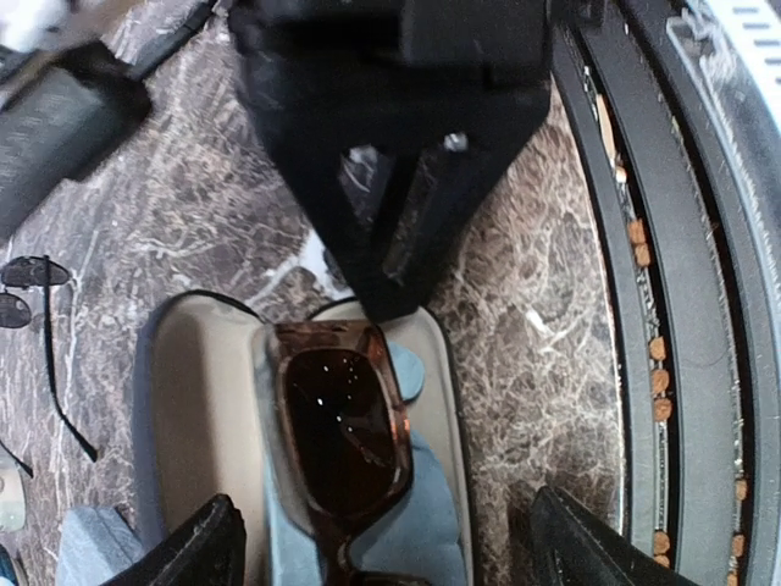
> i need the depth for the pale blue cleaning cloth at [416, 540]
Approximately 4.3 inches
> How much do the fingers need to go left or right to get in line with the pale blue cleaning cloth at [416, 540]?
Right by 0.3 inches
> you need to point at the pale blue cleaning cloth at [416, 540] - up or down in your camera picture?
Down
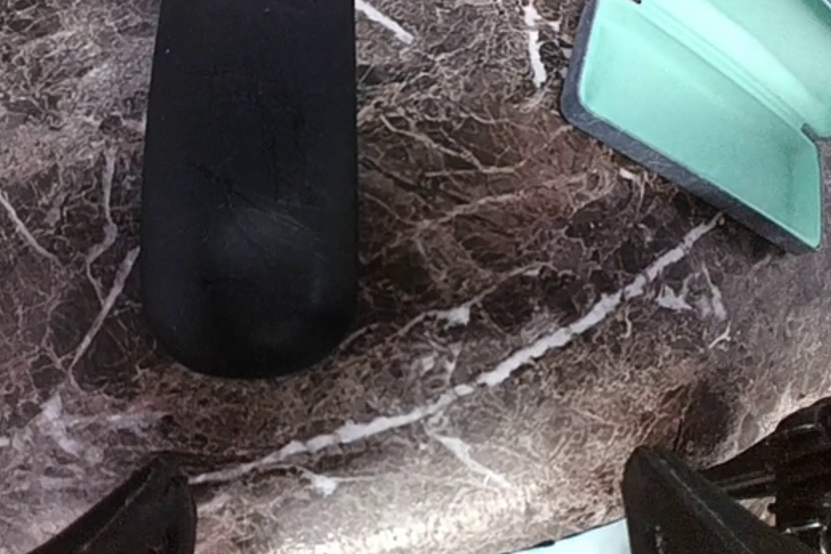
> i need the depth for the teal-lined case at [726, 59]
Approximately 8.8 inches
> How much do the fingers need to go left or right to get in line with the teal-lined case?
Right by 6.0 inches
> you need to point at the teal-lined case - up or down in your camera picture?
Up
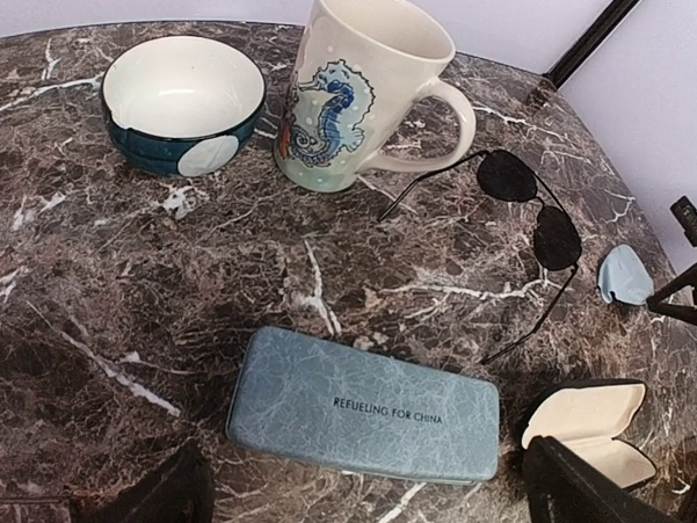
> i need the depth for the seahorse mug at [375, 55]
Approximately 7.6 inches
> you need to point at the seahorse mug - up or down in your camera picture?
Up
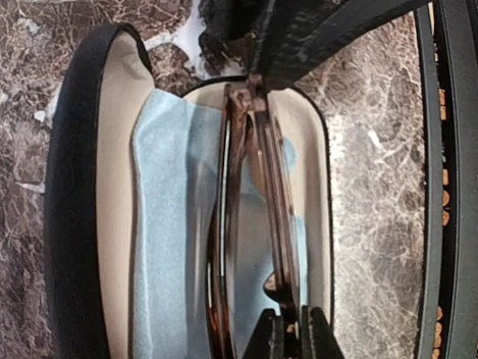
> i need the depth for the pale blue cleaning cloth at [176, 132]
Approximately 5.0 inches
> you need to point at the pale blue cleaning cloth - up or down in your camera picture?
Up
